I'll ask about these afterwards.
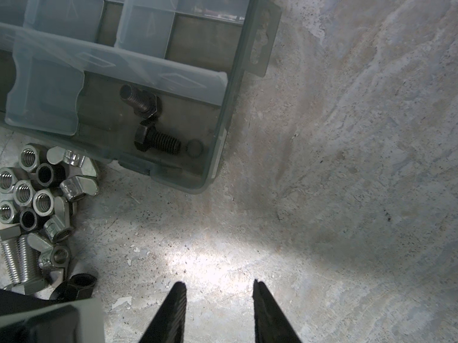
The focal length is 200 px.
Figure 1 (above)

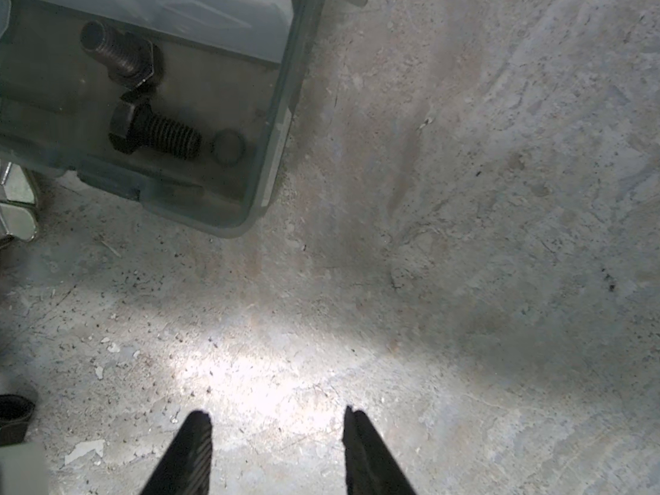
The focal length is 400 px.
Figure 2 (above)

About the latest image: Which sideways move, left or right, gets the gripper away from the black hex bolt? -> right
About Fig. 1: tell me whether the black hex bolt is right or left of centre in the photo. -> left
